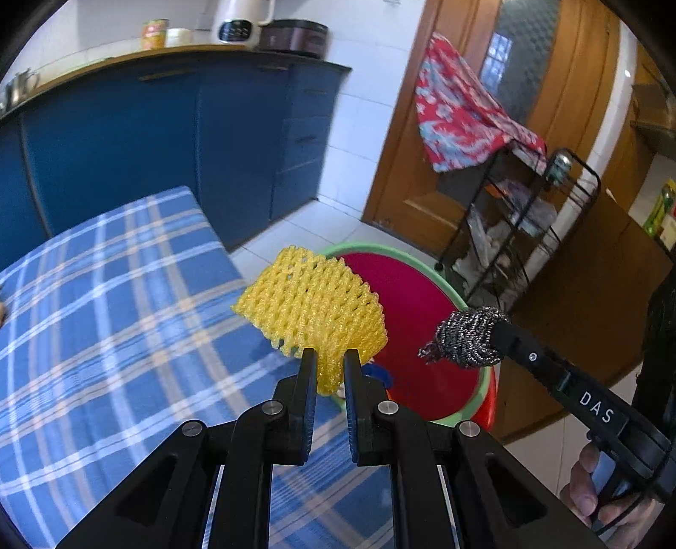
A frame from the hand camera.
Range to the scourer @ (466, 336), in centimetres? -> In camera coordinates, the scourer @ (466, 336) has a depth of 15.1 cm.
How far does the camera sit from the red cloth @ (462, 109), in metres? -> The depth of the red cloth @ (462, 109) is 0.808 m.
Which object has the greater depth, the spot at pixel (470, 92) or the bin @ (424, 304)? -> Ranking the spot at pixel (470, 92) and the bin @ (424, 304) by depth, the farther comes out as the spot at pixel (470, 92).
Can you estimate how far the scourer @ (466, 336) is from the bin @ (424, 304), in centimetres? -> As the crow flies, the bin @ (424, 304) to the scourer @ (466, 336) is 22.4 cm.
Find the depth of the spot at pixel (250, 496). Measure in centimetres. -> The estimated depth of the spot at pixel (250, 496) from the camera is 4.1 cm.
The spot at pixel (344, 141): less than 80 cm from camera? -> No.
